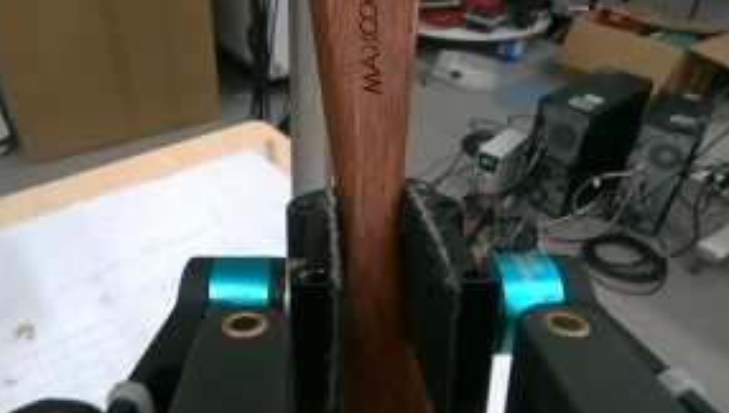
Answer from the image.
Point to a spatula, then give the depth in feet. (373, 166), 0.3 ft
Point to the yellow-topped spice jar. I don't see the yellow-topped spice jar anywhere in the frame.
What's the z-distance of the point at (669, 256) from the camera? Approx. 5.5 ft.
